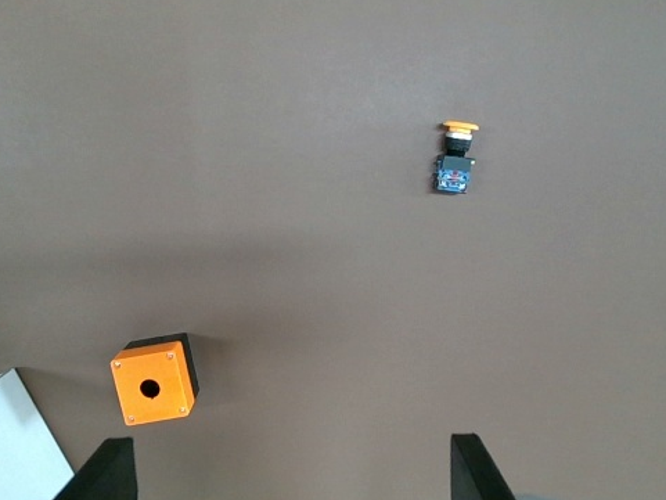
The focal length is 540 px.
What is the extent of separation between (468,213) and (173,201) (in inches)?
13.38

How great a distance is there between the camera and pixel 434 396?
0.661 metres

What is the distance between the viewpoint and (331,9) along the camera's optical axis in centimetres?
58.1

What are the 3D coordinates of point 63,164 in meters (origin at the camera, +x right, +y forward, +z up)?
(-0.304, 0.597, 0.097)

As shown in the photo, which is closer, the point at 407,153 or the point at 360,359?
the point at 407,153

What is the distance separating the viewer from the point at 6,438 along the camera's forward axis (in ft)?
1.861

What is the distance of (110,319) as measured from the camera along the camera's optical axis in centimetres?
62.9

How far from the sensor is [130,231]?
61.3 centimetres

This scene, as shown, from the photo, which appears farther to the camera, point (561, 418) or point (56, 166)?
point (561, 418)

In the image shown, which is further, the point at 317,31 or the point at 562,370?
the point at 562,370

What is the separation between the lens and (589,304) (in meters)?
0.649

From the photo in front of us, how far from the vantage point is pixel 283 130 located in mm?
601

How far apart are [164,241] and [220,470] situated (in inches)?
11.60

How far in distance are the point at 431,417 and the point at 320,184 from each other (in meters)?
0.318

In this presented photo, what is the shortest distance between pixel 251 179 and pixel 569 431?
50.5 centimetres

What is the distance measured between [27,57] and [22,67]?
0.012 meters

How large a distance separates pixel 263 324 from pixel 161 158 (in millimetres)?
225

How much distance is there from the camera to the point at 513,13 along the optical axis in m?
0.588

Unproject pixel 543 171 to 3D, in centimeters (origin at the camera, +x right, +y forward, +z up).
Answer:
(24.3, 61.9, 9.1)

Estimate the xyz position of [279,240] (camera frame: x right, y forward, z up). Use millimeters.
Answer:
(-63, 621, 11)

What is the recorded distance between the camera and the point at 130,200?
607 mm
